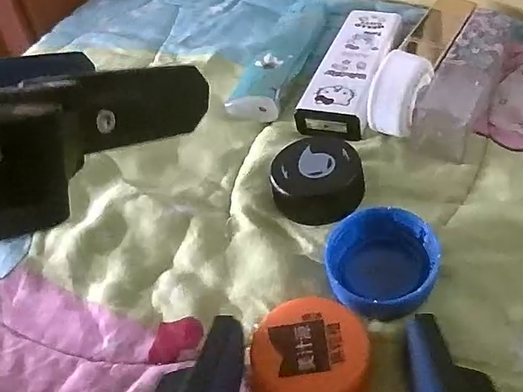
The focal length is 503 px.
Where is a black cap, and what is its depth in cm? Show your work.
Position in the image: (318, 180)
Edge pixels: (270, 188), (363, 172)
Size in pixels = sqrt((363 - 270)^2 + (188 - 172)^2) = 94 px
True size ≈ 2.9 cm
Depth = focal length * true size / size in pixels = 503 * 2.9 / 94 = 15.5 cm
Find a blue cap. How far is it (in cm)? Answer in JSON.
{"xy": [380, 263], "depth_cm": 14.0}
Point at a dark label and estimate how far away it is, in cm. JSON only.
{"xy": [311, 359], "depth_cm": 11.3}
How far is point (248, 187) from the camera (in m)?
0.167
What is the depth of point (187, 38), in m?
0.239
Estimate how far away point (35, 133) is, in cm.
6.5
